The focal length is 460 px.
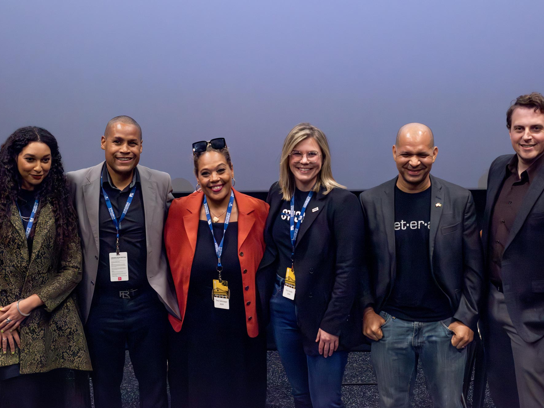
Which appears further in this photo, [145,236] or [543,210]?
[145,236]

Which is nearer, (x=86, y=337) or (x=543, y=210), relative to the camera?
(x=543, y=210)

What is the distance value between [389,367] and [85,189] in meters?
1.66

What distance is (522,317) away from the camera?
77.6 inches

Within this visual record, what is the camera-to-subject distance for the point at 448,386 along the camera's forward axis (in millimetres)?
1975

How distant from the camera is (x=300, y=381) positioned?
2.18 m

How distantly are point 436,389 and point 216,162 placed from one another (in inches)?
55.3

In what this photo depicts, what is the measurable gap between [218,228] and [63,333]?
86cm

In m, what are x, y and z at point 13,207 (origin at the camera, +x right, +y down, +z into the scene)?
(-1.16, 0.02, 2.09)

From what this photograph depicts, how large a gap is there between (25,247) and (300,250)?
48.6 inches

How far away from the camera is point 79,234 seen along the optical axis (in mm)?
2245

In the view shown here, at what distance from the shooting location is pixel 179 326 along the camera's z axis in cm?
224

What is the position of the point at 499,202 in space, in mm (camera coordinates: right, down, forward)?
(1036, -5, 2095)

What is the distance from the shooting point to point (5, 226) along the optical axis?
2.05 m

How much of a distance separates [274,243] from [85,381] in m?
1.16

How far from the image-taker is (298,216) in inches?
82.9

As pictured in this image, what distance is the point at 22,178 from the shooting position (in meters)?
2.16

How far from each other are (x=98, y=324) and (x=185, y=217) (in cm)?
65

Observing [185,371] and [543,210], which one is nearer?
[543,210]

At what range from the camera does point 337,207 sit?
80.2 inches

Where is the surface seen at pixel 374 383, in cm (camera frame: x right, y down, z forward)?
(74, 129, 332)
